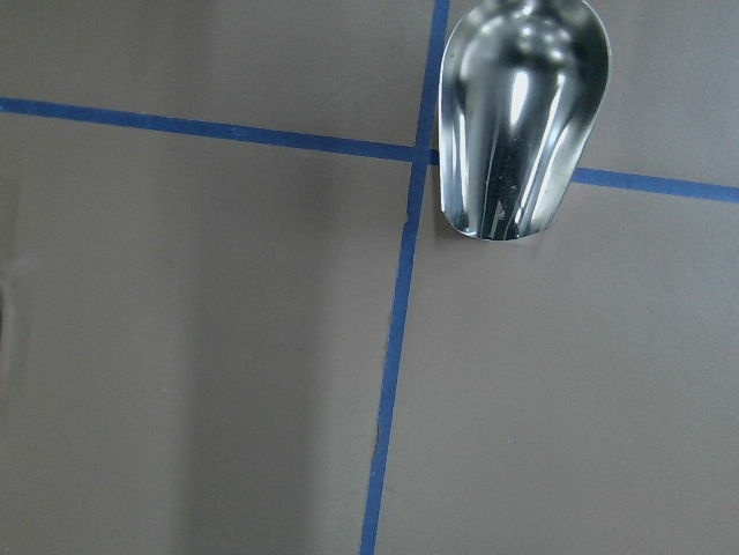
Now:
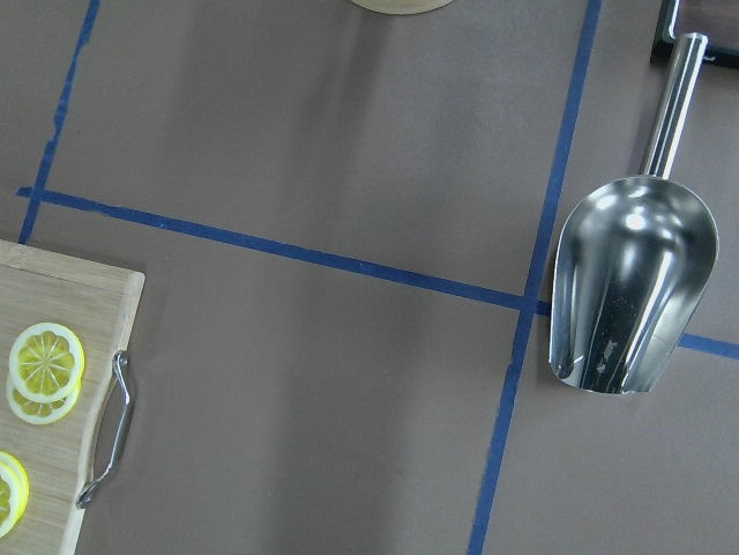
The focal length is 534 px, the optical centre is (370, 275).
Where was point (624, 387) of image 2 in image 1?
[521, 232]
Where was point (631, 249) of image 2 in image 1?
[520, 78]
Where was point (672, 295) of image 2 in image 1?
[566, 124]
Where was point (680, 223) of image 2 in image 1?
[570, 38]
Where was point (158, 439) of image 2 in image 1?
[35, 347]
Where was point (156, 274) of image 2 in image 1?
[3, 165]
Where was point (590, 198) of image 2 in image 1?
[469, 22]
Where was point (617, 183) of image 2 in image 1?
[499, 1]
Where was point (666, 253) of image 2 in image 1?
[558, 77]
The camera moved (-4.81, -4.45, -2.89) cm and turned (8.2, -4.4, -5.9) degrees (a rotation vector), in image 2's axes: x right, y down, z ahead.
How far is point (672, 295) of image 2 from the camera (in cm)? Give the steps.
Same point in image 1: (566, 124)
Lens distortion: small
With the camera's turn undone = (566, 124) rotated by (-8.2, 4.4, 5.9) degrees = (619, 223)
Shift in y = 223 − 295 = -72 px
Pixels from centre = 223 − 275 = -52 px
Depth = (focal length × move down − pixels from centre × move ahead) ÷ shift = (534 × (-4.45) − (-52) × (-2.89)) ÷ (-72) = (-2376.3 − 150.28) ÷ (-72) = -2526.58 ÷ (-72) = 35.1 cm
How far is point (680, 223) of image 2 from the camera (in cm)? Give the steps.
Same point in image 1: (570, 38)
Lens distortion: small
With the camera's turn undone = (570, 38) rotated by (-8.2, 4.4, 5.9) degrees = (626, 141)
Shift in y = 141 − 223 = -82 px
Pixels from centre = 141 − 275 = -134 px
Depth = (focal length × move down − pixels from centre × move ahead) ÷ shift = (534 × (-4.45) − (-134) × (-2.89)) ÷ (-82) = (-2376.3 − 387.26) ÷ (-82) = -2763.56 ÷ (-82) = 33.7 cm
